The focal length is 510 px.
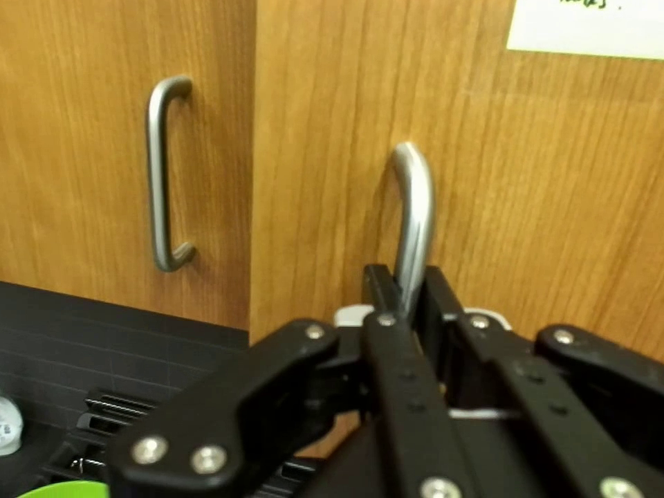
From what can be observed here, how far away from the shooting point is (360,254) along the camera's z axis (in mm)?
189

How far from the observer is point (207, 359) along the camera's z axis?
71.5cm

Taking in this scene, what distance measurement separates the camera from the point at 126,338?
0.725 m

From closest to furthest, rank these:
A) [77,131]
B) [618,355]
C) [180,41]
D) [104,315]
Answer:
[618,355]
[180,41]
[77,131]
[104,315]

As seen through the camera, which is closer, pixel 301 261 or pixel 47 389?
pixel 301 261

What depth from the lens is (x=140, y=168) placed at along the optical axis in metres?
0.276

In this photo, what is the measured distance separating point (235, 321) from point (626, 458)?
255 mm

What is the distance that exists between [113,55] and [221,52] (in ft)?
0.192

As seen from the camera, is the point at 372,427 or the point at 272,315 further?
the point at 272,315

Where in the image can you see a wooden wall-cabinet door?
[565,208]

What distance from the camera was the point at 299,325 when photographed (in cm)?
12.2

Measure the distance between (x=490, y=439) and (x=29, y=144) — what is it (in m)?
0.293

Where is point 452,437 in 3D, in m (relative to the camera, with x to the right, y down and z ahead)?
(0.019, 0.030, 0.081)

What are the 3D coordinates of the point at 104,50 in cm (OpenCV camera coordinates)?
(-11.4, -9.9, 25.0)

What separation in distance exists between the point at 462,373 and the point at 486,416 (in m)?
0.027

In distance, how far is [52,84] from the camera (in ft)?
0.868

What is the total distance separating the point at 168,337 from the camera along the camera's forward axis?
71.2cm

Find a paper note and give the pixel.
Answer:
[634, 30]

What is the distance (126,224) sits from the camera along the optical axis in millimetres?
294
